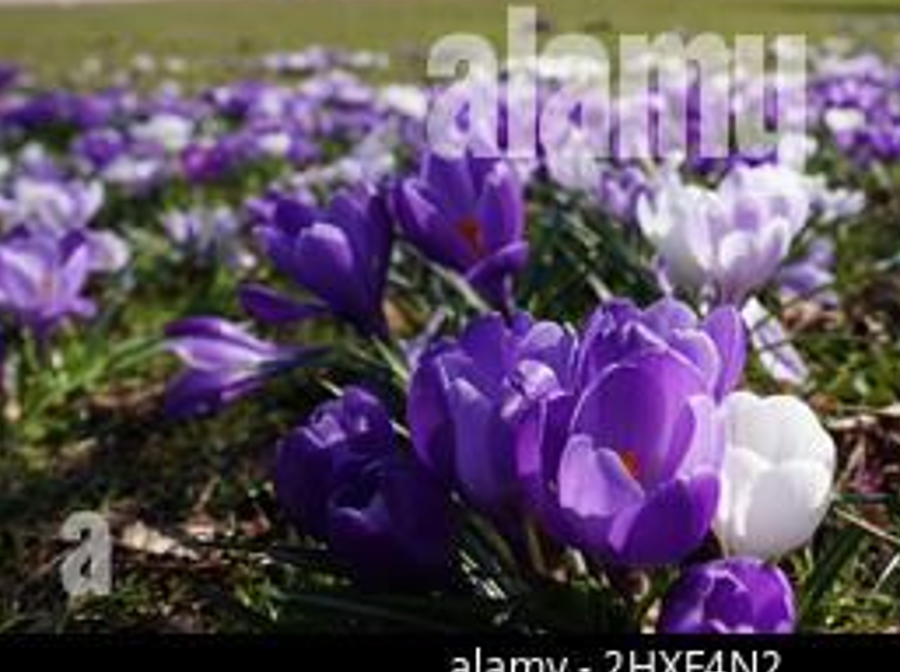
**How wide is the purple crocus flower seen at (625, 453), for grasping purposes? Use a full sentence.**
The breadth of the purple crocus flower seen at (625, 453) is about 4.4 cm.

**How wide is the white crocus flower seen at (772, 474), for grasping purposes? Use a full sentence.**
The breadth of the white crocus flower seen at (772, 474) is about 2.3 cm.

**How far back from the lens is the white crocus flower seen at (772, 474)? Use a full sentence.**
Measured from the camera, the white crocus flower seen at (772, 474) is 29.1 cm away.

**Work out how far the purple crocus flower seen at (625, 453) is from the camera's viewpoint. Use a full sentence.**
In this image, the depth of the purple crocus flower seen at (625, 453) is roughly 27.9 cm.

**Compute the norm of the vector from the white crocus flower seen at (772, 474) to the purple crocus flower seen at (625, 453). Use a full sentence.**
The purple crocus flower seen at (625, 453) lies at a distance from the white crocus flower seen at (772, 474) of about 3.3 cm.

